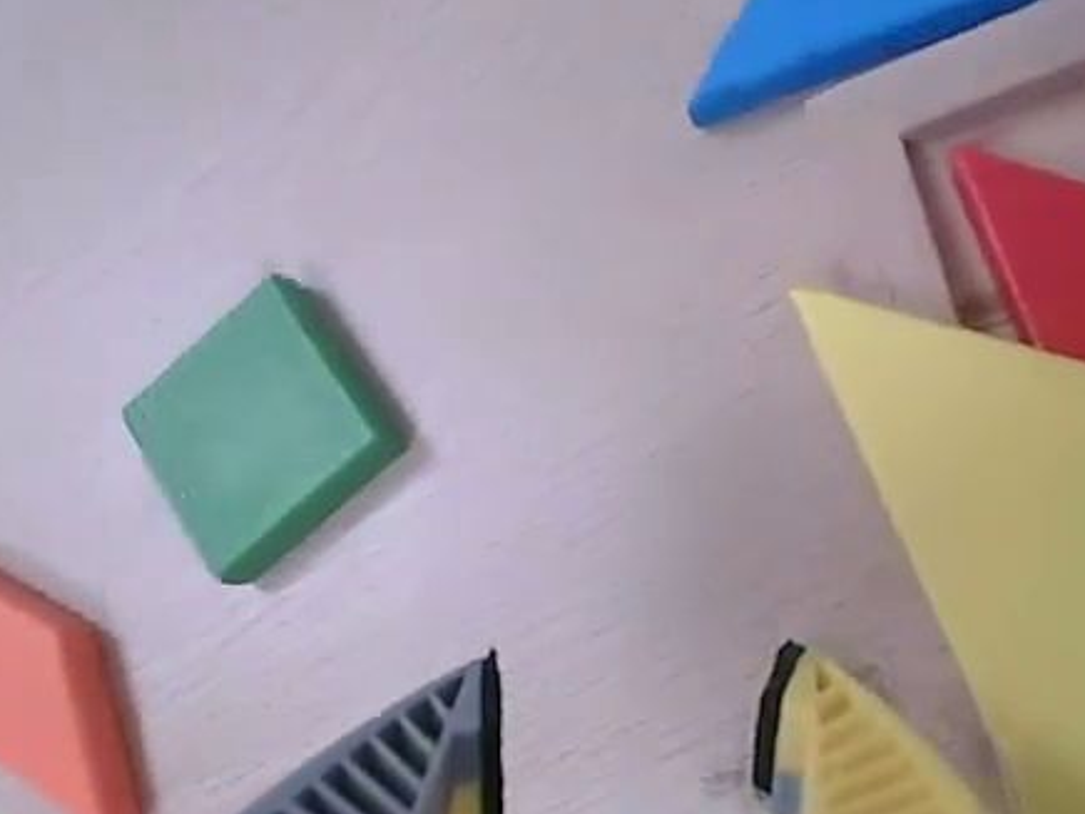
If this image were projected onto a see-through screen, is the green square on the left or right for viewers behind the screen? right
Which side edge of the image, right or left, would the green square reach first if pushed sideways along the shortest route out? left
